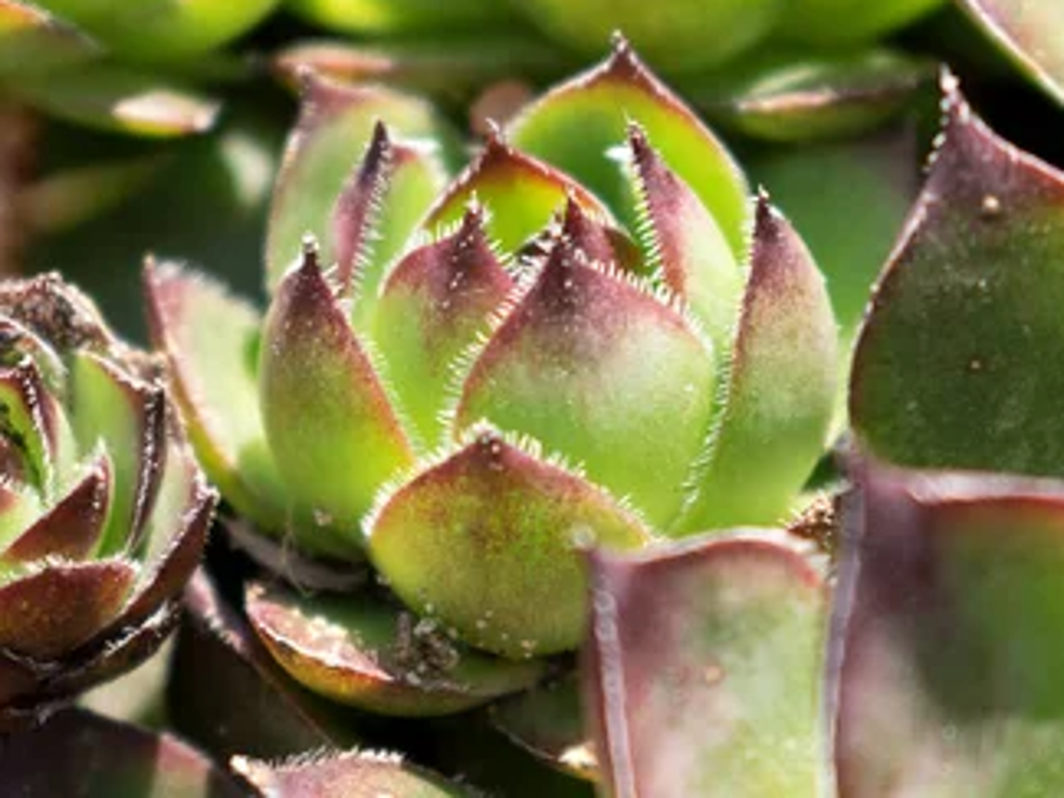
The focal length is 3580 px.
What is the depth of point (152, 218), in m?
0.194
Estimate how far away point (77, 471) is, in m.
0.160
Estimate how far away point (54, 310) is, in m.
0.164
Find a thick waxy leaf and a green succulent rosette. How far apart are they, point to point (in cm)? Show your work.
Thick waxy leaf: at (1042, 336), depth: about 15.3 cm
Green succulent rosette: at (497, 376), depth: about 15.8 cm
Difference in the image plane: about 2.3 cm
Depth difference = 15.8 - 15.3 = 0.5 cm
Distance = sqrt(difference in the image plane^2 + depth difference^2) = sqrt(2.3^2 + 0.5^2) = 2.4 cm
